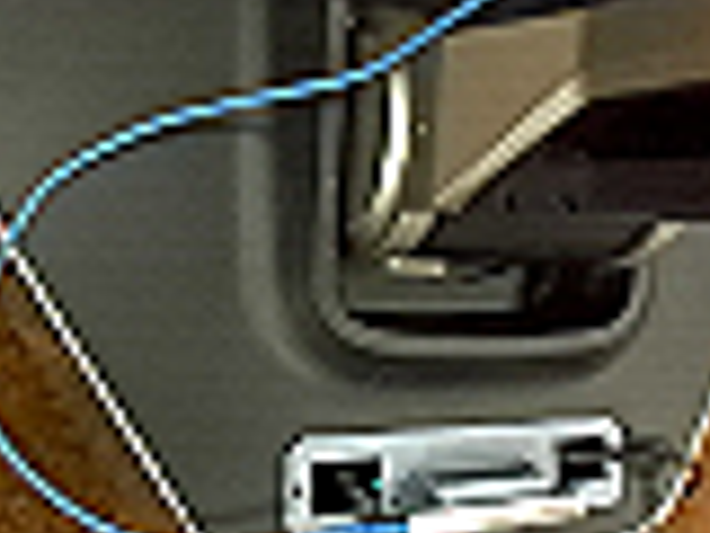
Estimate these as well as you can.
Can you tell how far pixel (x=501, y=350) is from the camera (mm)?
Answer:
437 mm
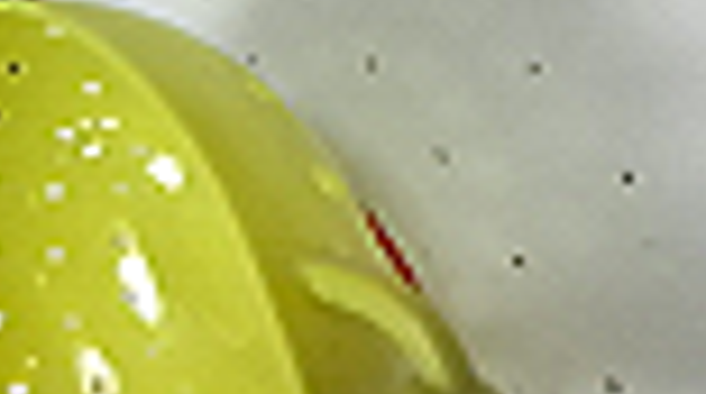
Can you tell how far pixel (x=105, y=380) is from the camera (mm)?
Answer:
187 mm
